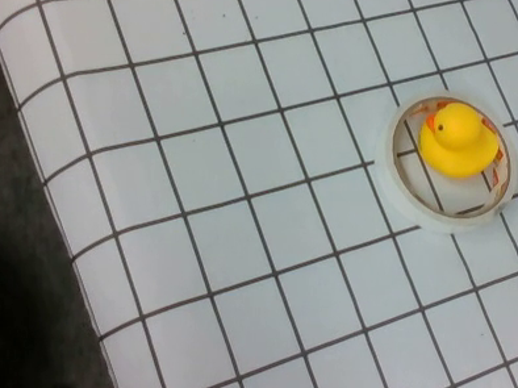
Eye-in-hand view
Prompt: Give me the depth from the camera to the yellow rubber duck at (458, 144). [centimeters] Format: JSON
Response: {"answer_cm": 47.8}

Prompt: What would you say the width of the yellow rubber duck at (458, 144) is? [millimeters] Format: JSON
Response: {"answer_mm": 47}

